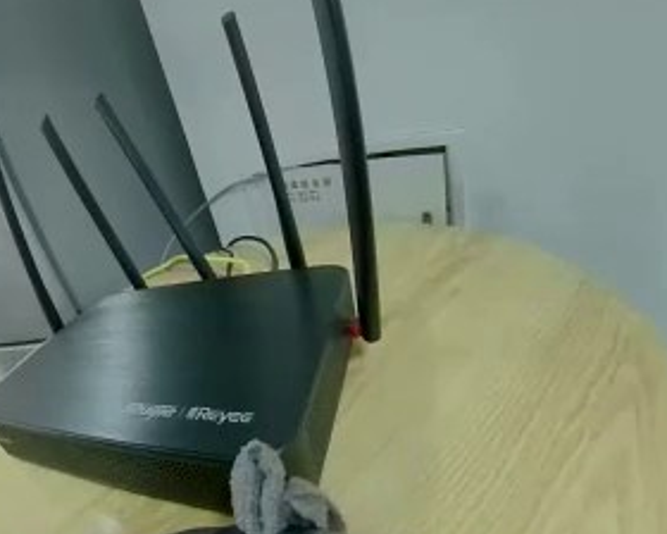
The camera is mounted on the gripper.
(1) Determine whether pixel (444, 296) is positioned farther from the camera than pixel (489, 354). Reply YES or NO.
Solution: YES
(2) Is the camera more than 130 cm away from pixel (284, 151)? Reply YES or NO.
Solution: NO
(3) What is the Euclidean distance between pixel (232, 132) and pixel (170, 456)? Tell me briefly.
Solution: Estimated: 52.3 cm.
